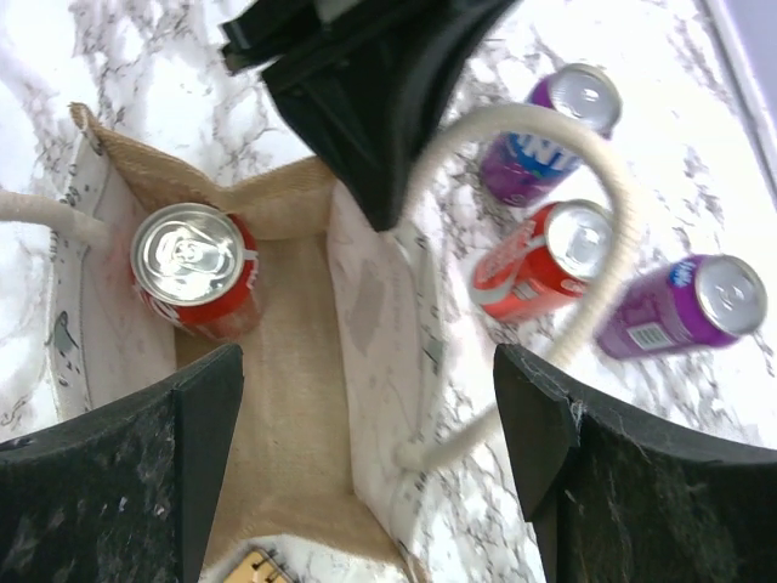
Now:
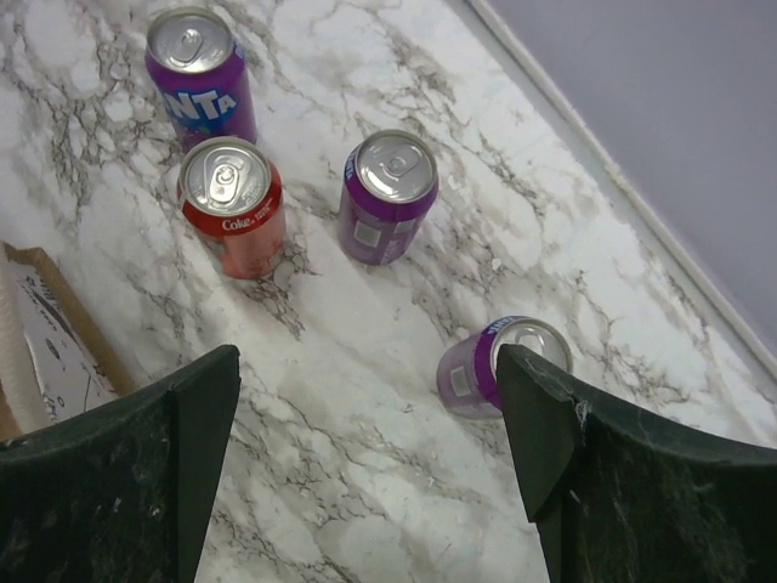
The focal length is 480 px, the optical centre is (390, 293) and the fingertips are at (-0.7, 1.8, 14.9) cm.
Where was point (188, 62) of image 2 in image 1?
[580, 116]
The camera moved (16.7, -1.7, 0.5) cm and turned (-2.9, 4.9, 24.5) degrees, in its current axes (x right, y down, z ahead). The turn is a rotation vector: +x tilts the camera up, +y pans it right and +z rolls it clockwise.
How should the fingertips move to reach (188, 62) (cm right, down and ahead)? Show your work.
Match in image 1: (580, 116)
Lens distortion: small
With the camera's turn undone = (580, 116) rotated by (2.9, -4.9, -24.5) degrees = (445, 38)
Disparity in x = 445 - 188 = 257 px
Pixels from centre = 445 - 390 = 55 px
Depth = (focal length * move right - pixels from centre * move ahead) / disparity = (480 * 16.7 - 55 * 0.5) / 257 = (8016 - 27.5) / 257 = 7988.5 / 257 = 31.1 cm
Right of the camera ≈ -13.3 cm
Down from the camera ≈ -15.2 cm
Offset = (right, down, depth) - fingertips = (-13.3, -15.2, 31.1) - (-0.7, 1.8, 14.9) = (-12.6, -17.0, 16.2) cm
Between the fingers? no
